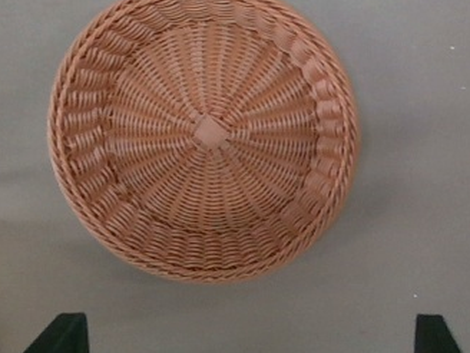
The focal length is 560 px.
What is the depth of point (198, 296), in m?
0.621
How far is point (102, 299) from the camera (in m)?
0.619
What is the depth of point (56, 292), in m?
0.616
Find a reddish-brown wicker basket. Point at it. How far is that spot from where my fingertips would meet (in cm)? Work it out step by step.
Where the fingertips would meet: at (256, 323), depth: about 16.3 cm
Reddish-brown wicker basket: at (205, 137), depth: about 56.8 cm
Ahead = object depth - fingertip depth = 56.8 - 16.3 = 40.5 cm
Right of the fingertips: about -8.2 cm
Down from the fingertips: about -6.1 cm
Total distance = sqrt(ahead^2 + right^2 + down^2) = sqrt(40.5^2 + (-8.2)^2 + (-6.1)^2) = 41.8 cm
